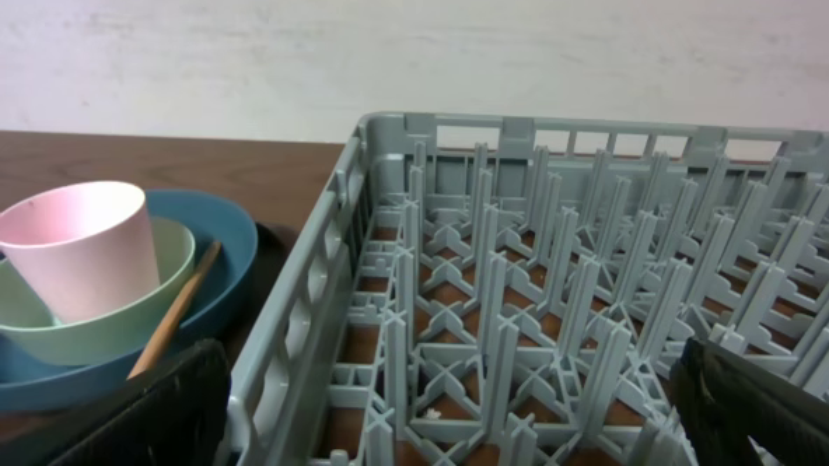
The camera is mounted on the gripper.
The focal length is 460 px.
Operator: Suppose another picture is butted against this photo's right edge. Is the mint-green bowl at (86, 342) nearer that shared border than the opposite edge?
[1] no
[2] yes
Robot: 1
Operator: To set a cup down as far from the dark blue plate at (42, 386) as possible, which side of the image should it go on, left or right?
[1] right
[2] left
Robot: 1
